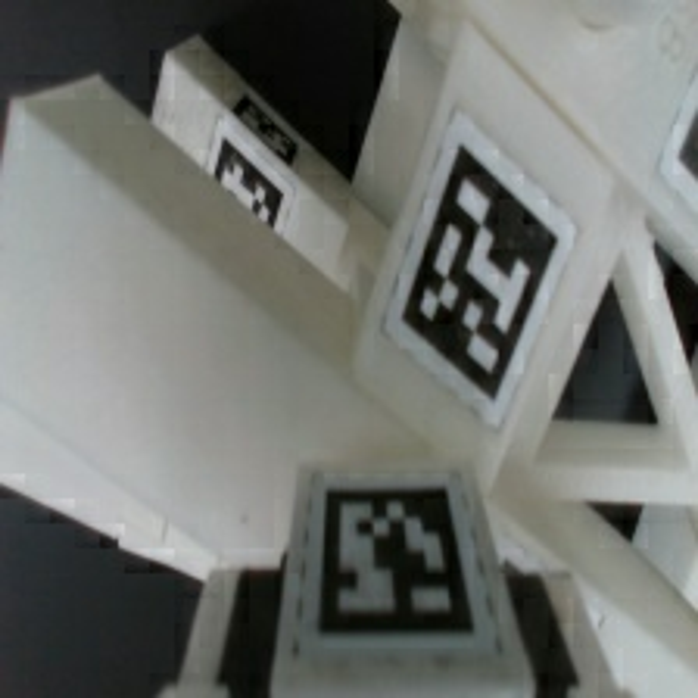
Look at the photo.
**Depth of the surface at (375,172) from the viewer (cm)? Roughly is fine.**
It's about 18 cm away.

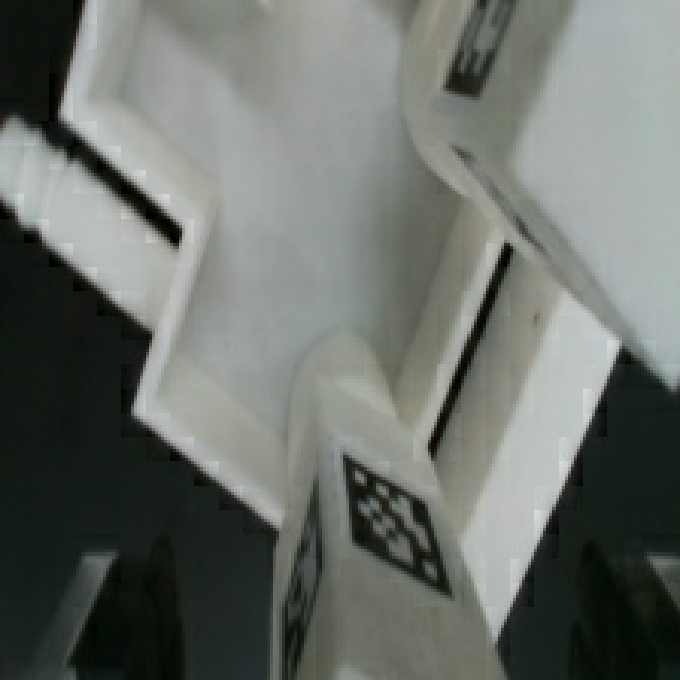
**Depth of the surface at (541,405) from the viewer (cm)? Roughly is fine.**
It's about 13 cm away.

